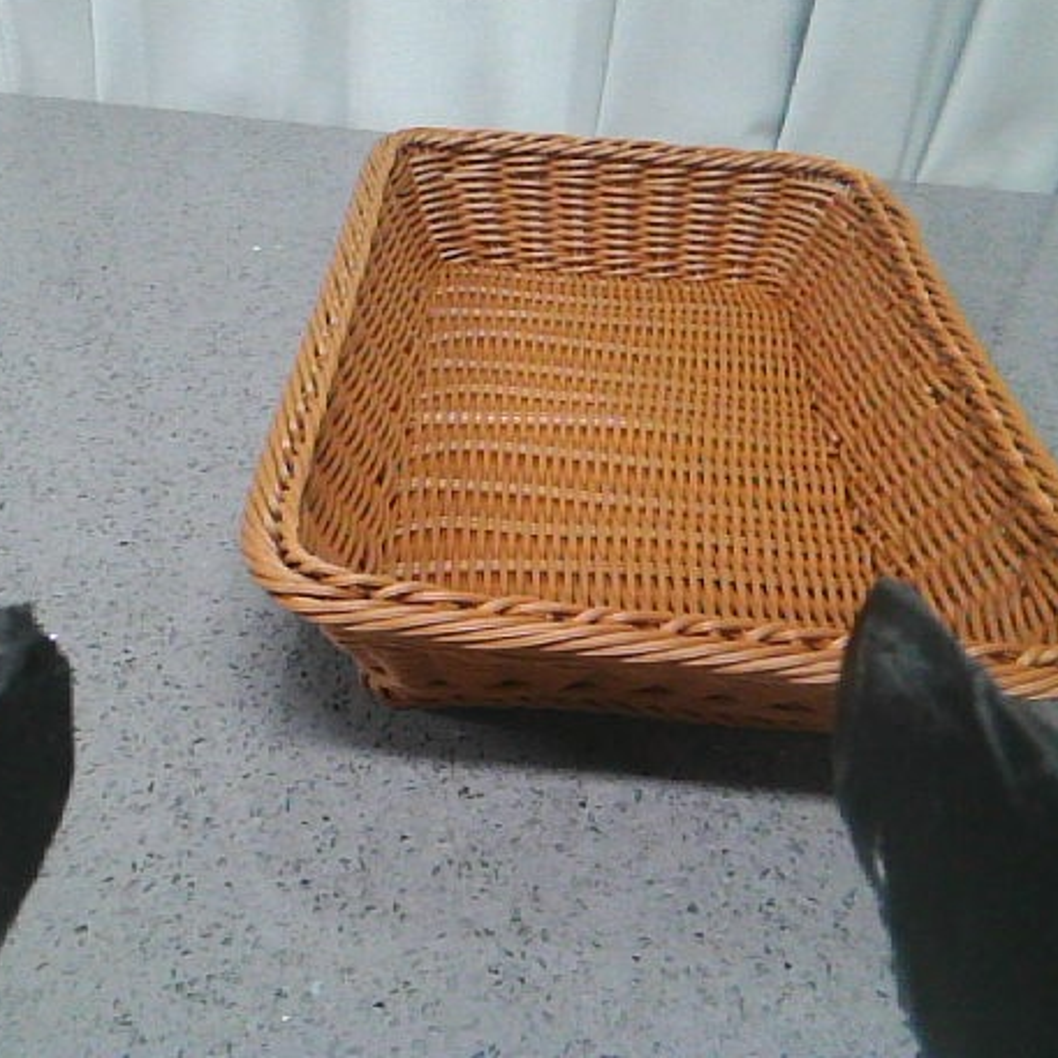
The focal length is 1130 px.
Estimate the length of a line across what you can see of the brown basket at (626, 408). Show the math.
Actual size: about 24.1 cm
Edge pixels: (281, 409), (1044, 453)
Size in the image = sqrt((1044 - 281)^2 + (453 - 409)^2) = 764 px
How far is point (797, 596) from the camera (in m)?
0.382
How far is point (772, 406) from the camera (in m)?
0.474
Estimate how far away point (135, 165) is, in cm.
64.6
